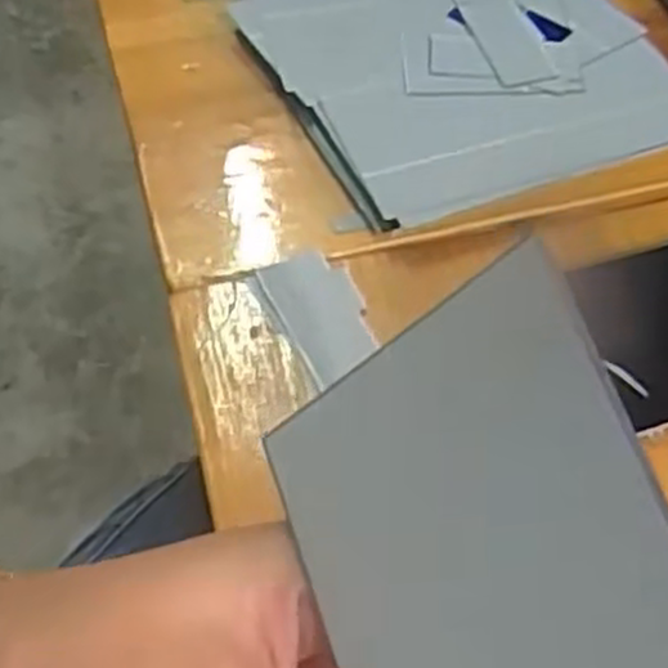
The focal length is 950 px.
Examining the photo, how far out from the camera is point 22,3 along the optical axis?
76.53 inches

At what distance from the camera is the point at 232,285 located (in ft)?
1.225

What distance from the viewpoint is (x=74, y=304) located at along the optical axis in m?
1.428

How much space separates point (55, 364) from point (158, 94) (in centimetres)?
97.2

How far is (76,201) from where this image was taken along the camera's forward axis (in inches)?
64.44

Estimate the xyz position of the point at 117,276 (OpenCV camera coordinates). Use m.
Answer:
(-0.300, -0.077, 1.426)

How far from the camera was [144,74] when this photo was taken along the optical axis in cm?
45.0

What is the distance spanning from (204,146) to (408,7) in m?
0.115

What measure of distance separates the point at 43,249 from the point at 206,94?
3.838ft

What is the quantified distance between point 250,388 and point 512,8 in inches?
9.12

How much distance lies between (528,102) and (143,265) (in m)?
1.061

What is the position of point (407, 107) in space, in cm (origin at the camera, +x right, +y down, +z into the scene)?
(3.3, -9.6, 41.7)

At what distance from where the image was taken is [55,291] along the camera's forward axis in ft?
4.740

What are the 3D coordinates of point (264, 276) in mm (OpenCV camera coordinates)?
(-25, -21, 374)

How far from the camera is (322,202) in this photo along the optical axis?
395mm

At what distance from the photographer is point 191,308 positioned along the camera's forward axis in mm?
367

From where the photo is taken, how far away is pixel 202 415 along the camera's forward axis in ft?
1.108

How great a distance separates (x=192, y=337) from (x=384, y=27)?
175mm
